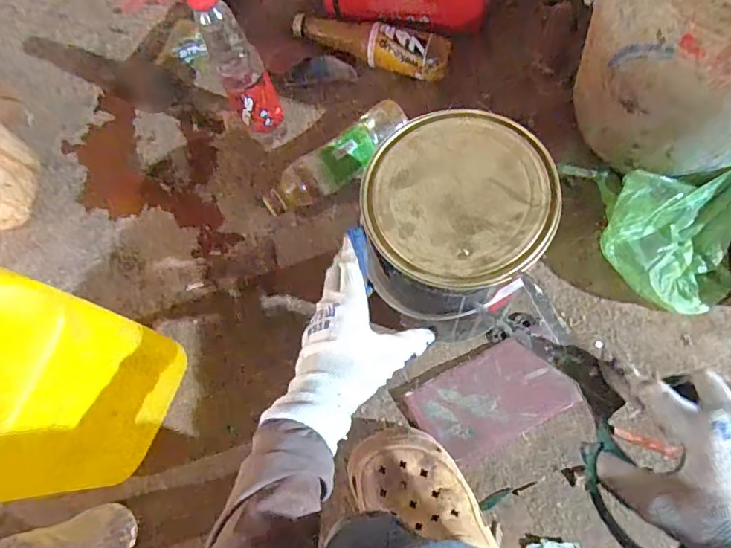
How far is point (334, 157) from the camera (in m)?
0.622
